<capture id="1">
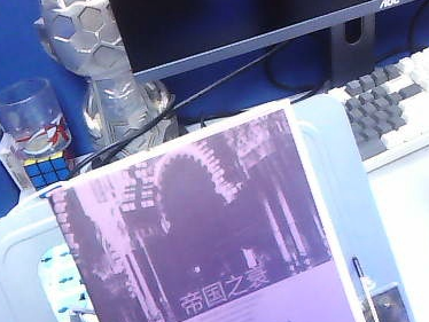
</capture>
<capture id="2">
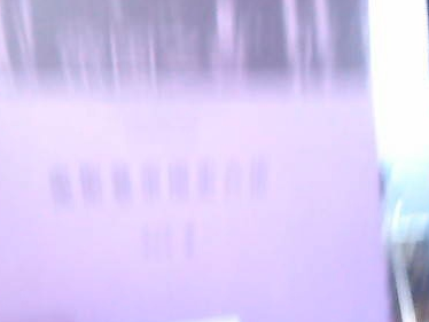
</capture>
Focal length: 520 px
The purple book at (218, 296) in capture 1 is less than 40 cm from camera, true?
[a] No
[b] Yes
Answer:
b
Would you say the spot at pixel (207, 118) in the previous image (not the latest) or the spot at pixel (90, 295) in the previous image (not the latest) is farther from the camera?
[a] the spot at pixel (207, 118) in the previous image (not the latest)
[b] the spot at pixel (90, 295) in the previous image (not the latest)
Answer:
a
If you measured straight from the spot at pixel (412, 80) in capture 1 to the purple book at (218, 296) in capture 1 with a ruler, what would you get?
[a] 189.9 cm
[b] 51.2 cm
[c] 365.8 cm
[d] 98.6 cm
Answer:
b
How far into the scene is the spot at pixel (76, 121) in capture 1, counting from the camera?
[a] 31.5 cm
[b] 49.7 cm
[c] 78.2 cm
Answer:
c
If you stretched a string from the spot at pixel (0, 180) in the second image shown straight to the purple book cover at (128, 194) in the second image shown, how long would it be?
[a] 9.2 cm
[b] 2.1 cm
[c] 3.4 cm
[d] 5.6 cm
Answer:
c
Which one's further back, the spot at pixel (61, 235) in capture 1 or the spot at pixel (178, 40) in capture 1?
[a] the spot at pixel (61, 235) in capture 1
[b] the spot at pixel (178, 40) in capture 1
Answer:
b
